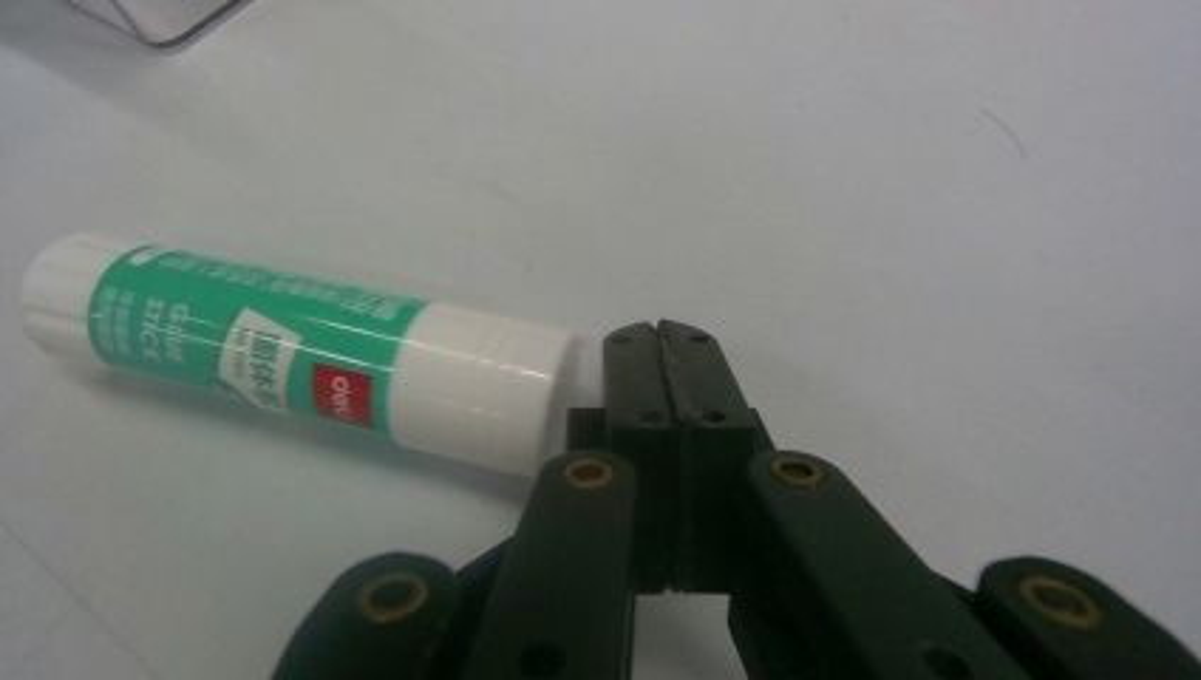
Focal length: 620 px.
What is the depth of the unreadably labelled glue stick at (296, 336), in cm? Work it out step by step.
Real size ≈ 2.3 cm
Edge pixels: (279, 410), (311, 278)
Size in the image = √((311 − 279)² + (410 − 278)²) = 136 px
Depth = focal length × real size / size in the image = 620 × 2.3 / 136 = 10.5 cm
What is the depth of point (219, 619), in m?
0.104
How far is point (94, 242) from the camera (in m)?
0.112
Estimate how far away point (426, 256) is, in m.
0.138
